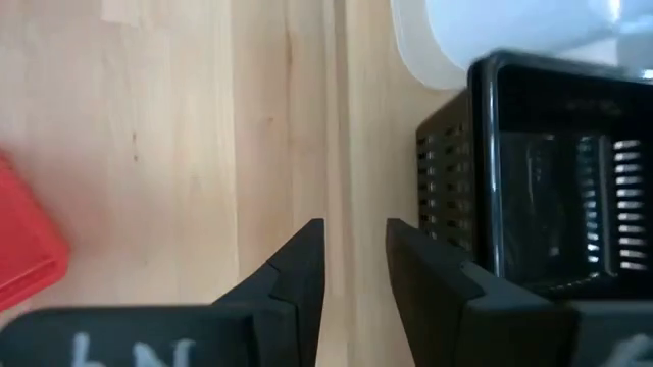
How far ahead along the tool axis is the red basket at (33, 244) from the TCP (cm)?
9.6

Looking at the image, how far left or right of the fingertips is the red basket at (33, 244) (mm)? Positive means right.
-207

